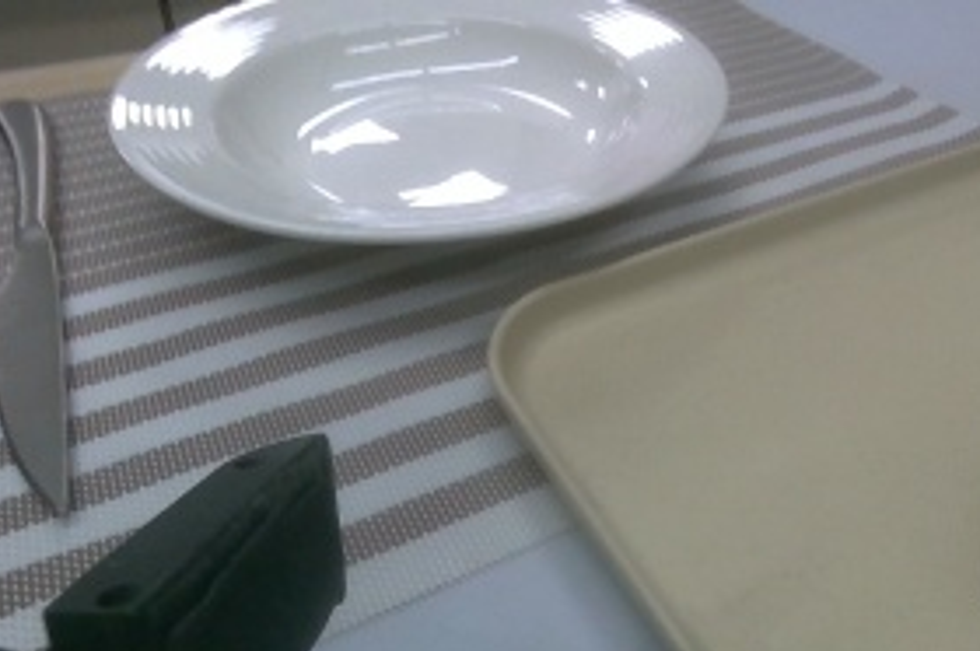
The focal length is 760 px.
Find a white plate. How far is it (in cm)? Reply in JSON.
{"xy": [348, 120], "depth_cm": 30.0}
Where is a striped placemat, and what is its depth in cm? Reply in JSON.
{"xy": [253, 341], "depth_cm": 22.1}
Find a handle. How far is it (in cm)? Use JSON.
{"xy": [15, 113], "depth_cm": 30.0}
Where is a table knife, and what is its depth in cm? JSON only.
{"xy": [22, 341], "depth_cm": 21.6}
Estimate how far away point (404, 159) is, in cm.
28.1
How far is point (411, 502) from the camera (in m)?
0.19
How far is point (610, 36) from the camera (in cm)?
31.3
